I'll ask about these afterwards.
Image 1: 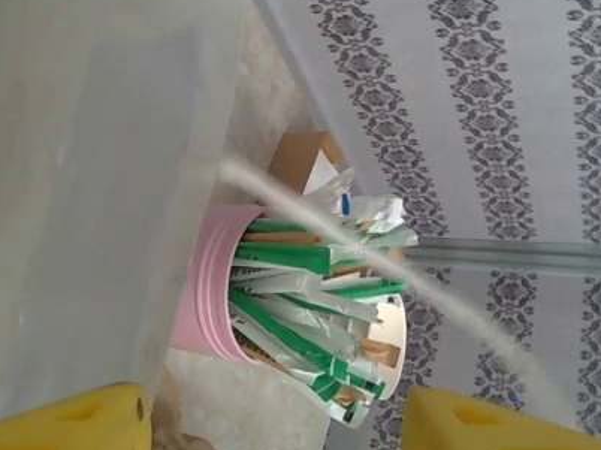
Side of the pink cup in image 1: left.
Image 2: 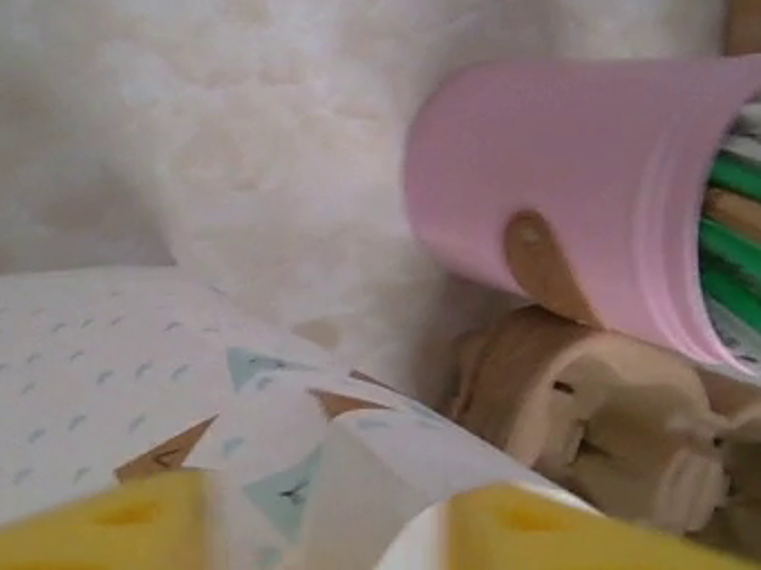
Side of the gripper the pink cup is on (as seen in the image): right
